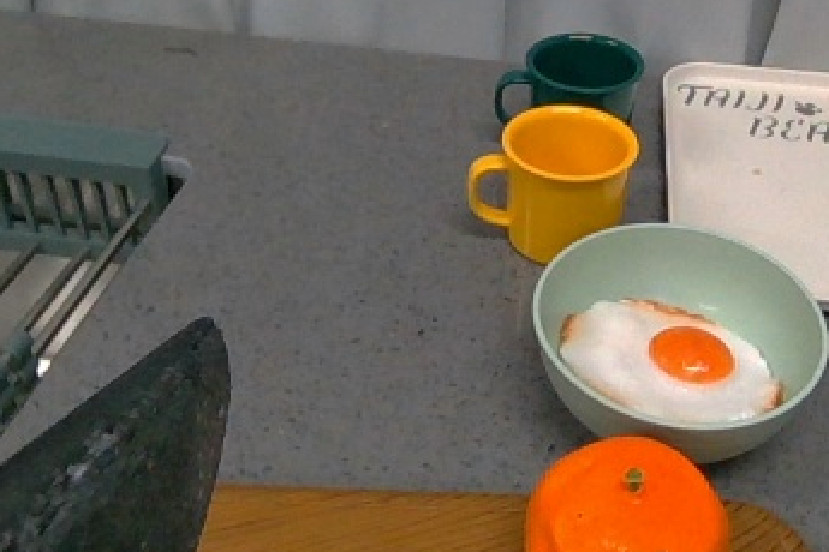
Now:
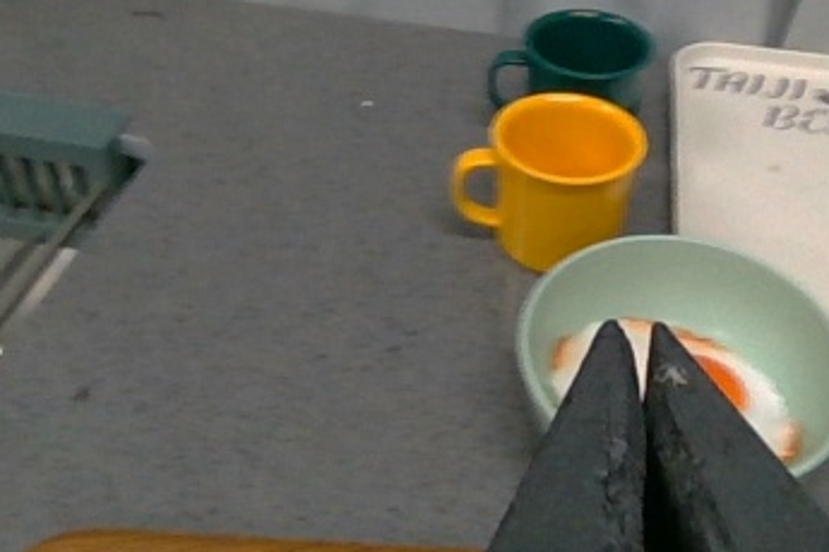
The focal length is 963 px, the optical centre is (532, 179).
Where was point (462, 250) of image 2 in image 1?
[476, 248]
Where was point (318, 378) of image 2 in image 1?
[353, 357]
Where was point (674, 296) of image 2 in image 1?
[667, 277]
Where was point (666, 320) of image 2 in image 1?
[661, 299]
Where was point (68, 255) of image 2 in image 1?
[114, 268]
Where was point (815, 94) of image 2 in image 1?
[792, 106]
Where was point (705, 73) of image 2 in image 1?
[692, 90]
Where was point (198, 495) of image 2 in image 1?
[253, 456]
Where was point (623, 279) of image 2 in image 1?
[621, 263]
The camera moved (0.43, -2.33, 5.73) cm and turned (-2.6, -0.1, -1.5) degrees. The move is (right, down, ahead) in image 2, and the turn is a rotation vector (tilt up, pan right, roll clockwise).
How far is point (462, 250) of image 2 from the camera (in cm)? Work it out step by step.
Match in image 1: (476, 248)
Lens distortion: small
With the camera's turn undone = (476, 248) rotated by (2.6, 0.1, 1.5) degrees = (477, 203)
Disparity in y = 203 - 250 = -47 px
Pixels from centre = 203 - 179 = 24 px
Depth = (focal length × move down - pixels from centre × move ahead) / disparity = (963 × (-2.33) - 24 × 5.73) / (-47) = (-2243.79 - 137.52) / (-47) = -2381.31 / (-47) = 50.7 cm
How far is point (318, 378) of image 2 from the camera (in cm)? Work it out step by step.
Match in image 1: (353, 357)
Lens distortion: small
With the camera's turn undone = (353, 357) rotated by (2.6, 0.1, 1.5) degrees = (352, 307)
Disparity in y = 307 - 378 = -71 px
Pixels from centre = 307 - 179 = 128 px
Depth = (focal length × move down - pixels from centre × move ahead) / disparity = (963 × (-2.33) - 128 × 5.73) / (-71) = (-2243.79 - 733.44) / (-71) = -2977.23 / (-71) = 41.9 cm
